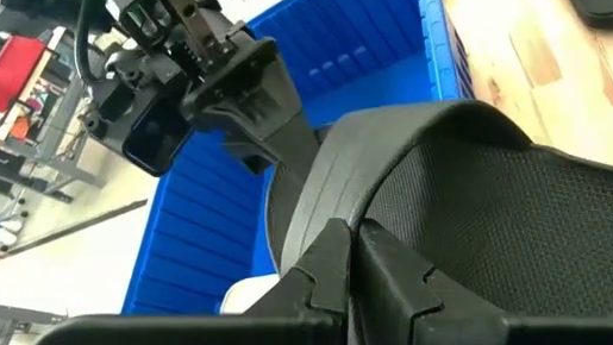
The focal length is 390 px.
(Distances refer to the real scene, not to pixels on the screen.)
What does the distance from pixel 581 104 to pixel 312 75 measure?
0.414 meters

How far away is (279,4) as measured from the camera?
578 millimetres

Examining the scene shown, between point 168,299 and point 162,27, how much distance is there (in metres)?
0.407

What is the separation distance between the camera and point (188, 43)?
0.689ft

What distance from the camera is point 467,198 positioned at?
15.9 centimetres

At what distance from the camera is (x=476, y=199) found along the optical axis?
0.520 feet

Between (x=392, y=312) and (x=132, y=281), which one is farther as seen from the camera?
(x=132, y=281)

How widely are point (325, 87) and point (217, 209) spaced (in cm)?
29.6

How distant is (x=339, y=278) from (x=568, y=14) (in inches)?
24.38

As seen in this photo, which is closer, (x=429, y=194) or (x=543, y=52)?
(x=429, y=194)

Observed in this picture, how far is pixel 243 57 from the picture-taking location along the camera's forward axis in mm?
210

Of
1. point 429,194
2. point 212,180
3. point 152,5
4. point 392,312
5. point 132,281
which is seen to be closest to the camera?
point 392,312

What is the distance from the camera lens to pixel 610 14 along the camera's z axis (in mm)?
454

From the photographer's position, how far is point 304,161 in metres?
0.230

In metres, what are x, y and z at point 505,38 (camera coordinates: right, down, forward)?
(0.298, -0.201, 0.561)

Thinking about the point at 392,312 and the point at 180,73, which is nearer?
the point at 392,312

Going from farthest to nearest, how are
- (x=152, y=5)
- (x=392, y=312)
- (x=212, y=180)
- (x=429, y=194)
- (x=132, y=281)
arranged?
(x=212, y=180)
(x=132, y=281)
(x=152, y=5)
(x=429, y=194)
(x=392, y=312)

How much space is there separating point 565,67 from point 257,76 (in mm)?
460

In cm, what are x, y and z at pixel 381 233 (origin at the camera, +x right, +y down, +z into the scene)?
(1.8, 1.5, 9.3)

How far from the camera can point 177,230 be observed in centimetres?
55.3

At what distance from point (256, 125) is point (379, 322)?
0.538 ft

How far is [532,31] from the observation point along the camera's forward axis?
53.9cm

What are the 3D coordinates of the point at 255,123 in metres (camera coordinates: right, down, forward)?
(-0.029, -0.028, 0.224)
